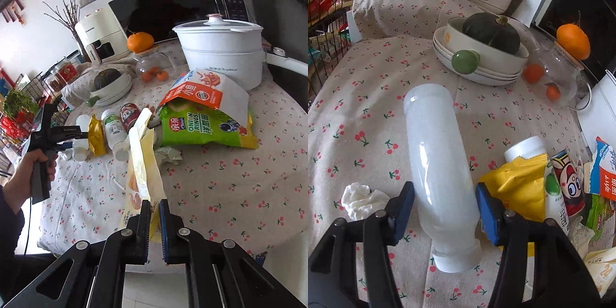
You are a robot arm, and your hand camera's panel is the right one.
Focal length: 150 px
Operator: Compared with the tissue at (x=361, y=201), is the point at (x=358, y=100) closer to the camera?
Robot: Nope.
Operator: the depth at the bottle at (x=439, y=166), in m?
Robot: 0.103 meters.
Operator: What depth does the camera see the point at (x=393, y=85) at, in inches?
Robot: 6.5 inches.
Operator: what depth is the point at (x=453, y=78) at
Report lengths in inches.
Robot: 8.2 inches.
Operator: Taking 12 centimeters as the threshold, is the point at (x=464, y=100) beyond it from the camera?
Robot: Yep.
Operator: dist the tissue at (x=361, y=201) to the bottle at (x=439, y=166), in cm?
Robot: 6.6 centimeters.
